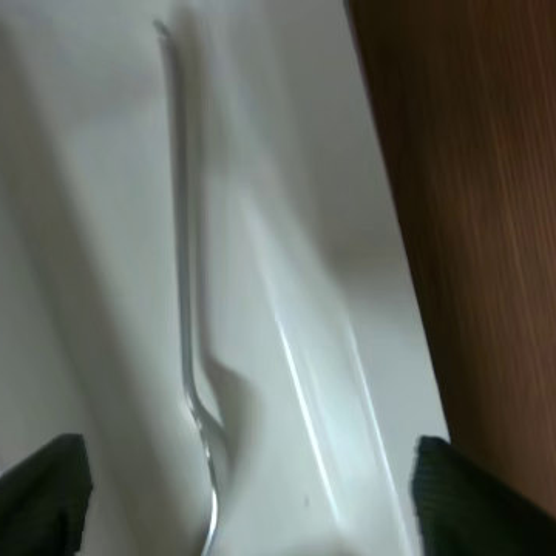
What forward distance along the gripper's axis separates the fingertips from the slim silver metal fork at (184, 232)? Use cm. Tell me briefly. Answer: Looks like 8.6 centimetres.
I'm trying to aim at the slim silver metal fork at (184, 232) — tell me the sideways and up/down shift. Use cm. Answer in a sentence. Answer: You'd go 2.1 centimetres left and 1.5 centimetres up.
